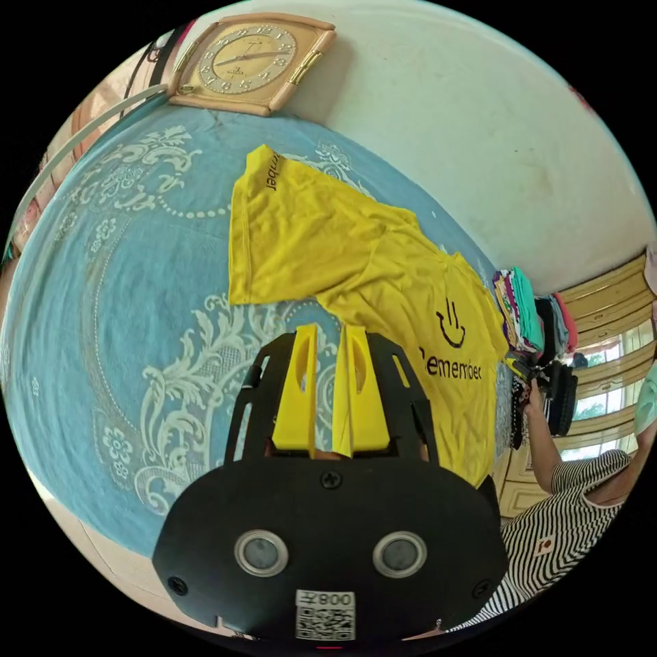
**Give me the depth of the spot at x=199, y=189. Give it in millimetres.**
202 millimetres

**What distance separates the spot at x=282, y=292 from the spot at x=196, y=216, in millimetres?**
170 millimetres

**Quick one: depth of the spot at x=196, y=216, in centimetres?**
19.7 centimetres

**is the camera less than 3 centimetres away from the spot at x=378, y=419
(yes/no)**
No

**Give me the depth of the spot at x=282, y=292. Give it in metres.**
0.233 metres

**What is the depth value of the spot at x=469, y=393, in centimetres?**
40.1 centimetres

